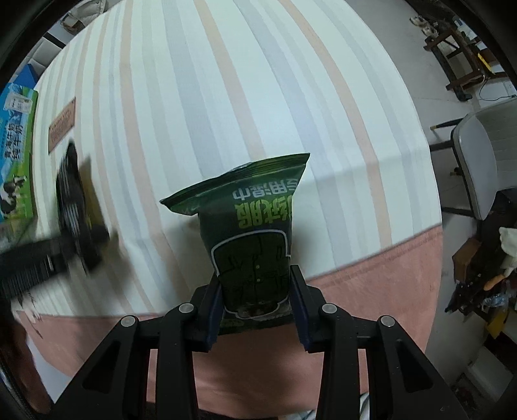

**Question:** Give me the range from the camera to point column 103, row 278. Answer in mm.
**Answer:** 161 millimetres.

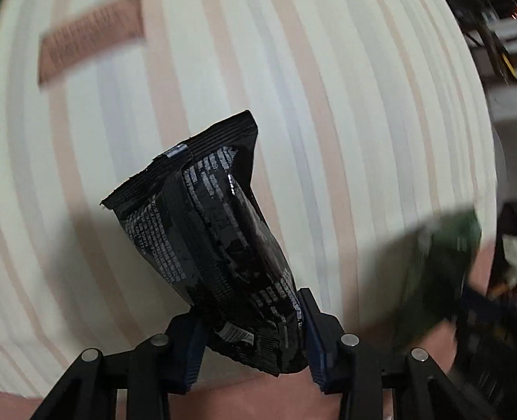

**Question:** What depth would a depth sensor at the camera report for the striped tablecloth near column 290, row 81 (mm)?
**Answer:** 92 millimetres.

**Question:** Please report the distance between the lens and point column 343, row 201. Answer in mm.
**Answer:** 105 millimetres.

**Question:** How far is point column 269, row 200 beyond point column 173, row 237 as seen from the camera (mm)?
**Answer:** 27 millimetres.

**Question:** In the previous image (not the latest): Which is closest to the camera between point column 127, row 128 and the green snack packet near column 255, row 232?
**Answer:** The green snack packet near column 255, row 232.

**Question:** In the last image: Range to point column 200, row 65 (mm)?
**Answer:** 83 millimetres.

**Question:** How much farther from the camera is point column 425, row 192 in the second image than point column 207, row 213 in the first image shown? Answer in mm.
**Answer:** 28 millimetres.

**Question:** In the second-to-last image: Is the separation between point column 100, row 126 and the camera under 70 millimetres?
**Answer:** No.

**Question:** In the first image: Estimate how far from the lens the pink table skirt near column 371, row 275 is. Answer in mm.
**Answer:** 149 millimetres.

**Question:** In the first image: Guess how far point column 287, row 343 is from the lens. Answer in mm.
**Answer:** 162 millimetres.

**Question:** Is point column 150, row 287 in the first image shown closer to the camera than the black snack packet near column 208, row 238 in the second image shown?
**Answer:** No.

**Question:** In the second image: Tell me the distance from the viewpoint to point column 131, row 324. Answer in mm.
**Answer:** 93 millimetres.

